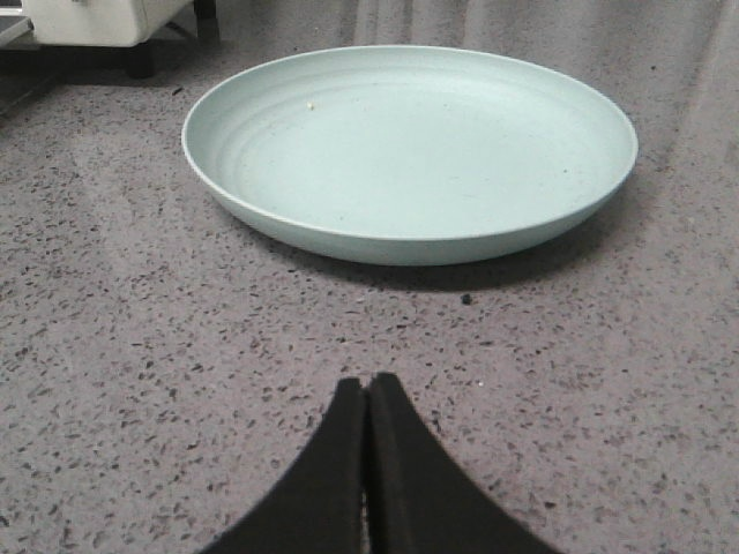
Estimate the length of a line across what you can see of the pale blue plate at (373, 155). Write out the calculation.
Real size: about 18.3 cm
Edge pixels: (186, 155), (635, 155)
Size in pixels = 635 - 186 = 449 px
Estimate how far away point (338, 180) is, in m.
0.261
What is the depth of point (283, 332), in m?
0.188
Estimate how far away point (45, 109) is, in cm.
33.0
